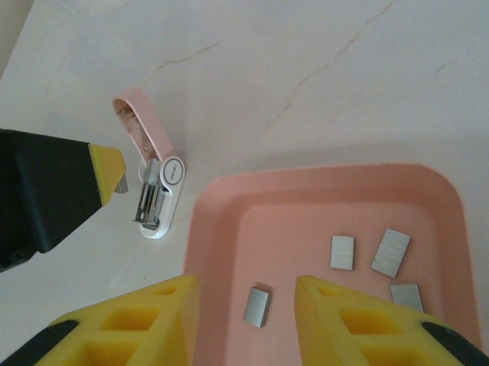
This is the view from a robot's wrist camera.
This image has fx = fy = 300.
I need to line up with the pink tray at pixel (321, 183). How far sideways, in cm? Positive means right. 4
find the forward offset of the pink tray at pixel (321, 183) from the fingertips along the approach axis
(Unit: cm) 7
